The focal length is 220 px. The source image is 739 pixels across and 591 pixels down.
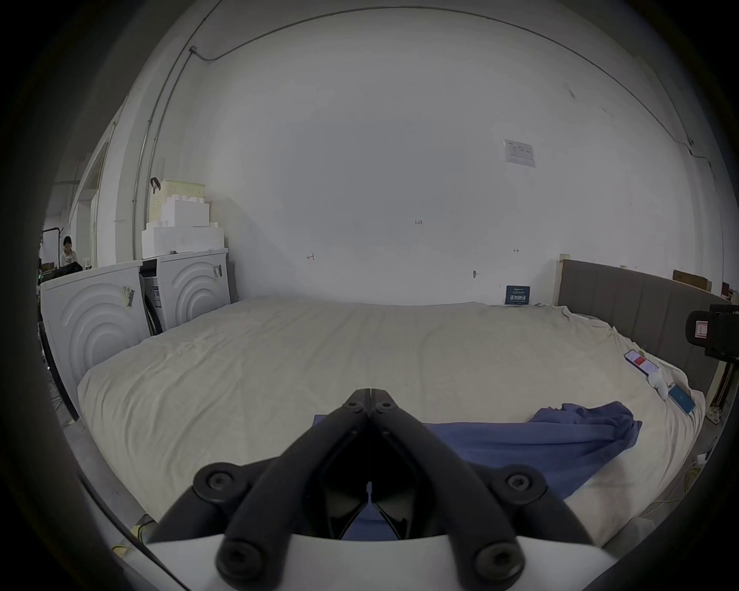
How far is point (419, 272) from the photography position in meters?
1.22

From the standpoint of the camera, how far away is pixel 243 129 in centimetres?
115.4

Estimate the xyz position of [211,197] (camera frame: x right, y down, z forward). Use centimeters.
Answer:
(-125.2, -77.6, 131.2)

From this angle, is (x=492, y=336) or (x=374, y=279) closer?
(x=492, y=336)

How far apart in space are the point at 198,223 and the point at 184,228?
120 millimetres

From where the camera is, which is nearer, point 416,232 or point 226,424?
point 226,424

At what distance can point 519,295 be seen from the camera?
3.776 ft

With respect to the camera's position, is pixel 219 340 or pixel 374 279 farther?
pixel 374 279

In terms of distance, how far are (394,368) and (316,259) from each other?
933mm

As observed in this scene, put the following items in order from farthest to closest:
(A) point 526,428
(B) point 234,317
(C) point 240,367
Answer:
(B) point 234,317, (C) point 240,367, (A) point 526,428

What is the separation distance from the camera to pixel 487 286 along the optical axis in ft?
3.85

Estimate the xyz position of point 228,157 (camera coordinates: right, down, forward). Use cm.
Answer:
(-108.3, -106.0, 122.0)

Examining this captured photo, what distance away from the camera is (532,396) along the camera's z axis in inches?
14.89

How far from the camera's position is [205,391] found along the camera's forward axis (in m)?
0.39

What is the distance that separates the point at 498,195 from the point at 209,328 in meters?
1.62

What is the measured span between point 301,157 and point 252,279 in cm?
88.8

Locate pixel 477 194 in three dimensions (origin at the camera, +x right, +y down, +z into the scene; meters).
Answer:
(0.619, -0.585, 1.071)

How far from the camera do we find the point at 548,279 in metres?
1.09

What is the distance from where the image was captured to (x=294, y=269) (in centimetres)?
132.7

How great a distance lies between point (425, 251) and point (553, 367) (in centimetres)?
88.5

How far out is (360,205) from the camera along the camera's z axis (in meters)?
1.19

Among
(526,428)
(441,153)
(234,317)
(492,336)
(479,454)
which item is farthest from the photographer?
(441,153)

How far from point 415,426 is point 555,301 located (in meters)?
1.52
